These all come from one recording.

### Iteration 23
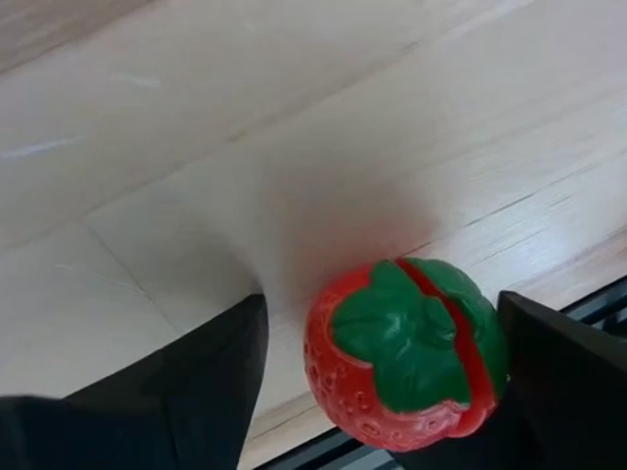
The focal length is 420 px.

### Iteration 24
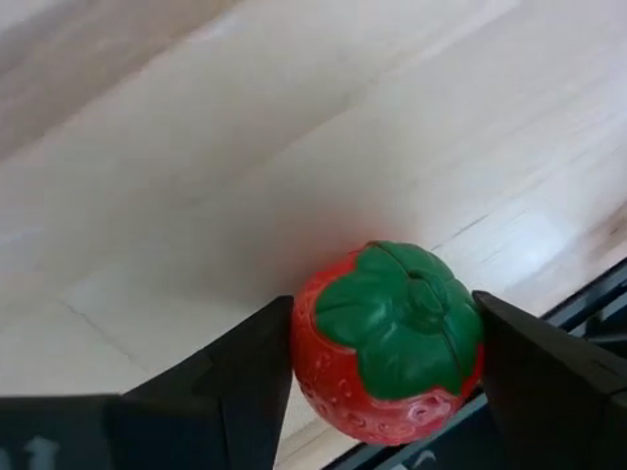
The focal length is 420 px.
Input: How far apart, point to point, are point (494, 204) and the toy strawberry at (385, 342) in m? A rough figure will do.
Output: 0.06 m
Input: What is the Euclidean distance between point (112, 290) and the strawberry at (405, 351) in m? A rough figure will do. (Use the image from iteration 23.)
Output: 0.06 m
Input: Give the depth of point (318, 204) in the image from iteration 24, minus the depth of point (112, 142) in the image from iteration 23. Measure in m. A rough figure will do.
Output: 0.02 m
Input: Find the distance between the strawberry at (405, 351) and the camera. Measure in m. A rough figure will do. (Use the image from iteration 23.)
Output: 0.08 m
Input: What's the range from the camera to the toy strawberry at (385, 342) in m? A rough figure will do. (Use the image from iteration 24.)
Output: 0.08 m
